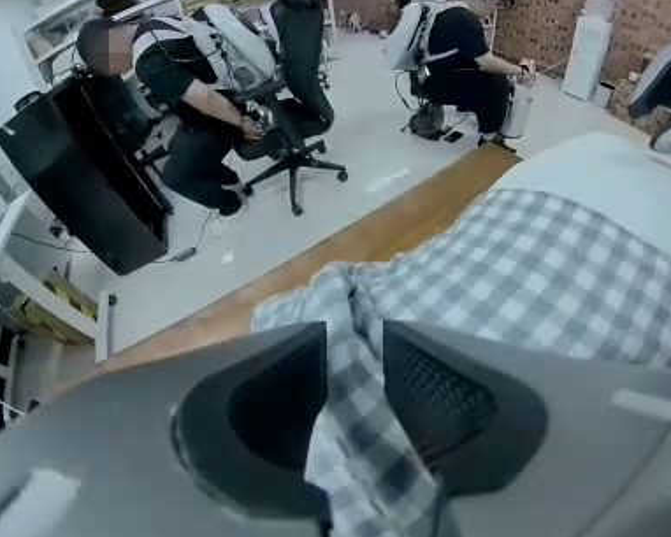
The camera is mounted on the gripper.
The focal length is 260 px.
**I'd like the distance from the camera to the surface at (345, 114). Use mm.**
Depth: 1848 millimetres.

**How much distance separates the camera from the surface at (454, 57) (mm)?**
It's roughly 1008 millimetres from the lens.

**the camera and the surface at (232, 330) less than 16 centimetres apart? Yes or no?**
No

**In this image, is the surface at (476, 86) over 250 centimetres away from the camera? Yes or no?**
No

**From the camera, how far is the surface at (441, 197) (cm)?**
Its depth is about 40.7 centimetres.

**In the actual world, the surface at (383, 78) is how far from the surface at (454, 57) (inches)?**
I'd say 55.4 inches.

